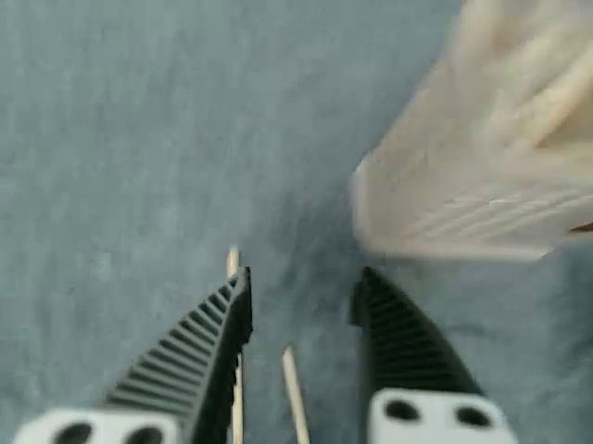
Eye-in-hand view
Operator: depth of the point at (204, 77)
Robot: Looks like 341 mm.
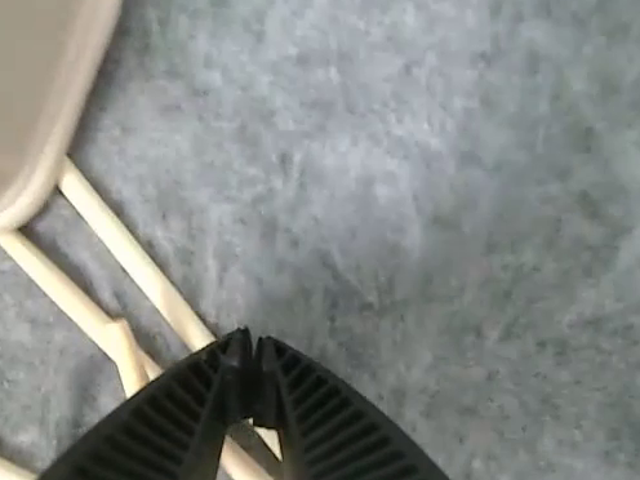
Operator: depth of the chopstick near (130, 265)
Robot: Looks like 128 mm.
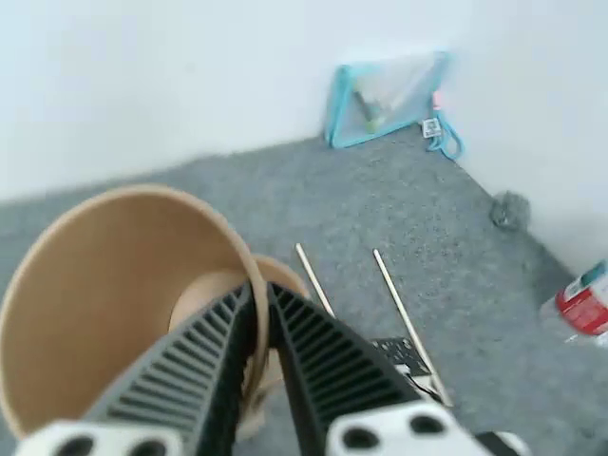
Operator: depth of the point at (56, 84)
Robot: Looks like 396 mm.
